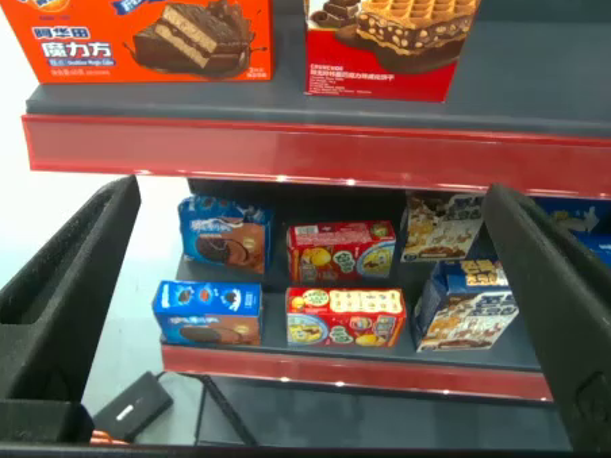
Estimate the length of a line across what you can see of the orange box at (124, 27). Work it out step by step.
True size: about 17.3 cm
Edges: (12, 27), (271, 27)
Size in pixels = 271 - 12 = 259 px
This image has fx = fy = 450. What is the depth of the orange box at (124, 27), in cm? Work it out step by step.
Depth = focal length * true size / size in pixels = 450 * 17.3 / 259 = 30.1 cm
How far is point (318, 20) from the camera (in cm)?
26.8
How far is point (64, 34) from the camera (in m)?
0.298
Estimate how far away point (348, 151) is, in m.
0.300
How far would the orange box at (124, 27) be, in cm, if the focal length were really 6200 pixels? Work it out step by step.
Depth = focal length * true size / size in pixels = 6200 * 17.3 / 259 = 414.1 cm
